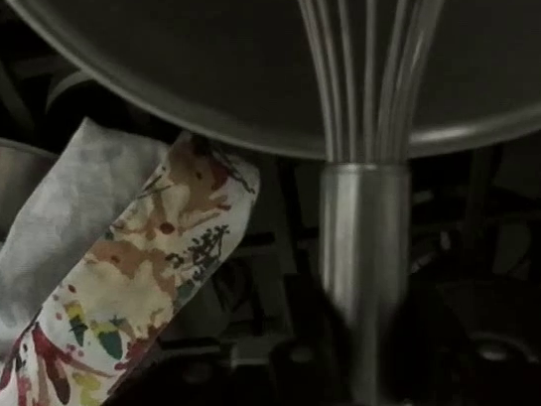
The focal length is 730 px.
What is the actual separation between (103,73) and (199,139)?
0.167 meters

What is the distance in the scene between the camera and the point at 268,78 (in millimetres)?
202

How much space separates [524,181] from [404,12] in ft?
0.838

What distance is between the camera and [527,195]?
39.4 cm

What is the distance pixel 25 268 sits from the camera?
31.4cm

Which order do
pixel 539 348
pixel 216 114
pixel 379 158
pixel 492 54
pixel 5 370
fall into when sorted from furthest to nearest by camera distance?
pixel 539 348 > pixel 5 370 > pixel 492 54 > pixel 216 114 > pixel 379 158

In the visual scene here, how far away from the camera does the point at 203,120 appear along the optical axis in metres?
0.187

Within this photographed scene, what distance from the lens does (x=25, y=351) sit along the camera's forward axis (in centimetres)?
30.8

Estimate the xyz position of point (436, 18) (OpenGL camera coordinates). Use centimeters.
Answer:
(3.4, 3.8, -15.3)

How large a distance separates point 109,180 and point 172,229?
0.035 meters

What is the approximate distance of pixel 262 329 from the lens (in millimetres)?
486

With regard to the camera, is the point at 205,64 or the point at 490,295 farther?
the point at 490,295

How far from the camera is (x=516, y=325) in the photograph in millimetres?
404

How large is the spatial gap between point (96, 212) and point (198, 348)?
0.197m

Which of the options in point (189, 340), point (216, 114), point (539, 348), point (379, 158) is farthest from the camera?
point (189, 340)

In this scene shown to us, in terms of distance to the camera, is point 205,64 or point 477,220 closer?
point 205,64

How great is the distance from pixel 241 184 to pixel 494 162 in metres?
0.127

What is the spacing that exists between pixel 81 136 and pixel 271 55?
13.2 cm

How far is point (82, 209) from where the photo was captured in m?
0.313

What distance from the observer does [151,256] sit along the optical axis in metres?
0.322

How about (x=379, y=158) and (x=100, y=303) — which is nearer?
(x=379, y=158)

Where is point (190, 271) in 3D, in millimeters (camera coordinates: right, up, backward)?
(-38, -32, -335)

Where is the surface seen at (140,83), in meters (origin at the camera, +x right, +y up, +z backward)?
(-0.032, 0.029, -0.178)
